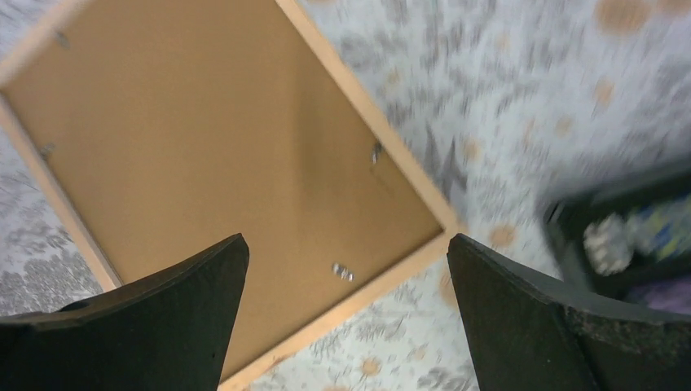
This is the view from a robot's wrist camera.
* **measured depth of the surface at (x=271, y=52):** 0.34 meters
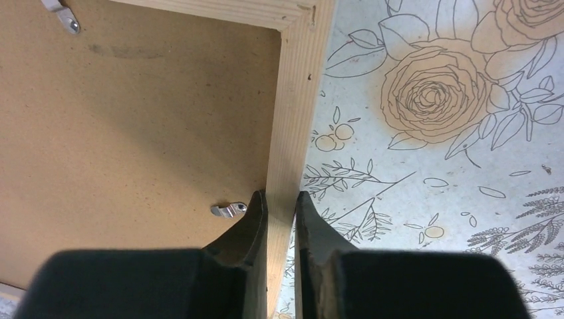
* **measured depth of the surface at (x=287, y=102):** 0.12 meters
